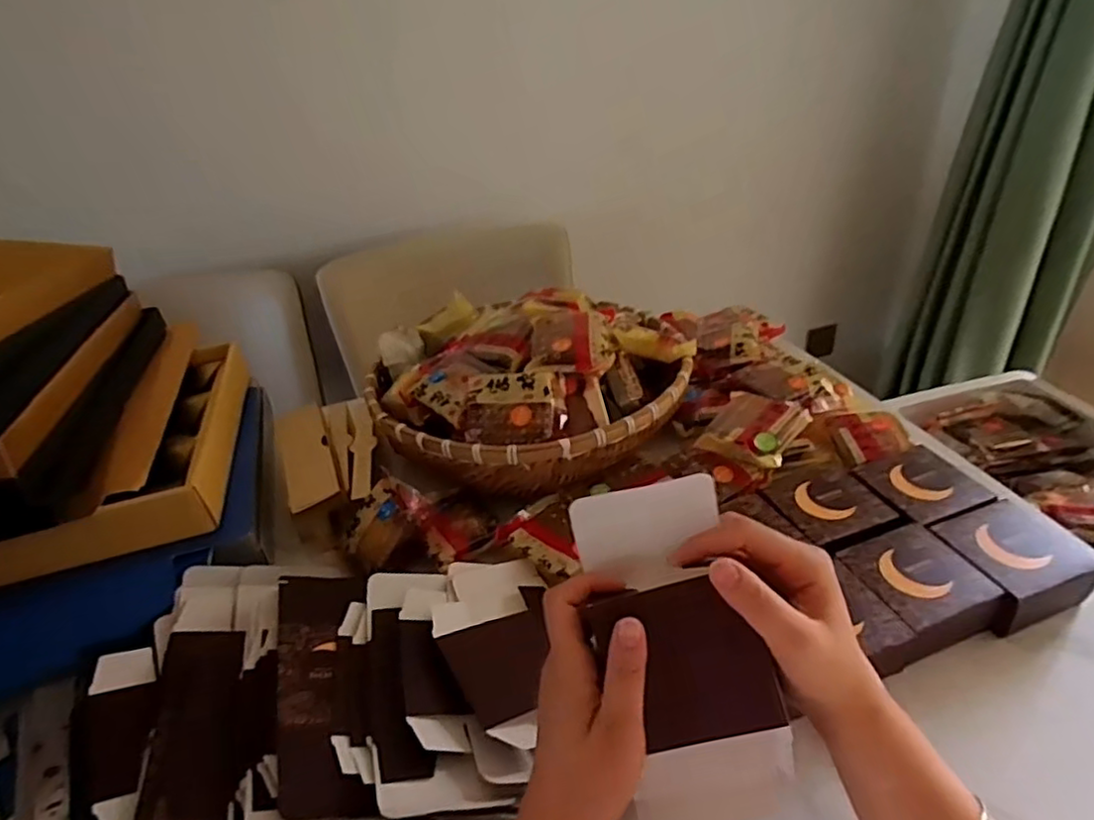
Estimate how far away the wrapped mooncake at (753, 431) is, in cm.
66.2
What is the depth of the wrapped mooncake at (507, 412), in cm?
62.3
